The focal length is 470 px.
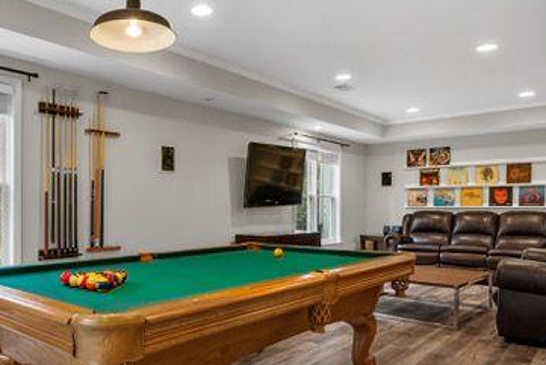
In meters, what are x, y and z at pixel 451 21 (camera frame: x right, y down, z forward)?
(1.36, -1.24, 4.03)

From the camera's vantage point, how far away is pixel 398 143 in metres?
8.90

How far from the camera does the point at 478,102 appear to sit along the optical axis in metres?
7.06

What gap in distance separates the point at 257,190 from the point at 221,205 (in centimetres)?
61

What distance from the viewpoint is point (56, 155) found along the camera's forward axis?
384cm

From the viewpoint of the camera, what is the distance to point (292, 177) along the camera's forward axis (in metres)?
6.72

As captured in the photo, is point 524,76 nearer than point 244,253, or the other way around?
point 244,253

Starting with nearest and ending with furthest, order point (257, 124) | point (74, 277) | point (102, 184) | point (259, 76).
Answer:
1. point (74, 277)
2. point (102, 184)
3. point (259, 76)
4. point (257, 124)

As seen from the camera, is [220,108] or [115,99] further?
[220,108]

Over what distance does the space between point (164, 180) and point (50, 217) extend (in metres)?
1.40

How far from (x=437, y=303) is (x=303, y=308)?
3744mm

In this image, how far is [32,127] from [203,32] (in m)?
1.65

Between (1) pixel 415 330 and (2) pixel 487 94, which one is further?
(2) pixel 487 94

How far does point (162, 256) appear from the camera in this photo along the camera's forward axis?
299 cm

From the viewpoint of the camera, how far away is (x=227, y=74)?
496 centimetres

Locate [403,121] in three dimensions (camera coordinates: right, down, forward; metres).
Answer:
(2.09, -0.98, 8.29)

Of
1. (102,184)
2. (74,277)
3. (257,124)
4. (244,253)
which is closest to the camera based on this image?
(74,277)

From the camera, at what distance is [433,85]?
19.8 ft

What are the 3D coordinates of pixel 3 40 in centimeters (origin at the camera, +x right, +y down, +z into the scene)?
(-193, -102, 317)

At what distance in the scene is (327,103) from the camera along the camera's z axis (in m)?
6.76

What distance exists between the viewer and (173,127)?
5043 millimetres

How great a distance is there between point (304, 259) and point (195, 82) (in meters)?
2.29

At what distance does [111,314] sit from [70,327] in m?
0.13
